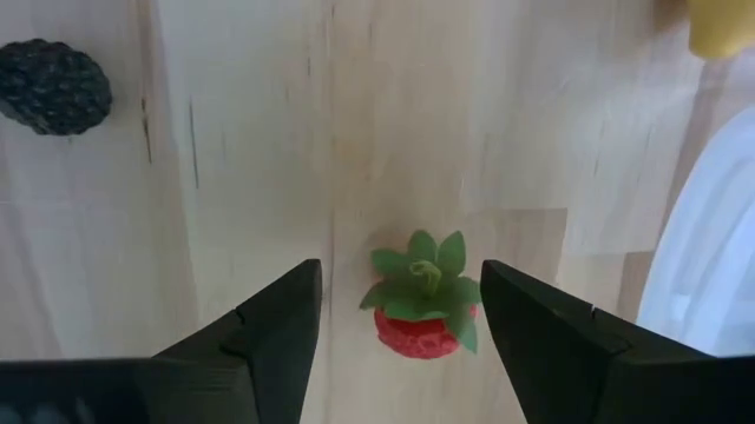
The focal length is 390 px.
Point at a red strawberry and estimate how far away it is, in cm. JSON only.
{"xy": [420, 317], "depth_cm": 11.2}
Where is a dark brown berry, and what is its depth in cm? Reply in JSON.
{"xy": [53, 86], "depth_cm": 8.8}
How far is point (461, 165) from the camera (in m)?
0.130
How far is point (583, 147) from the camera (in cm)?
13.6
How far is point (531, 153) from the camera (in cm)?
13.4
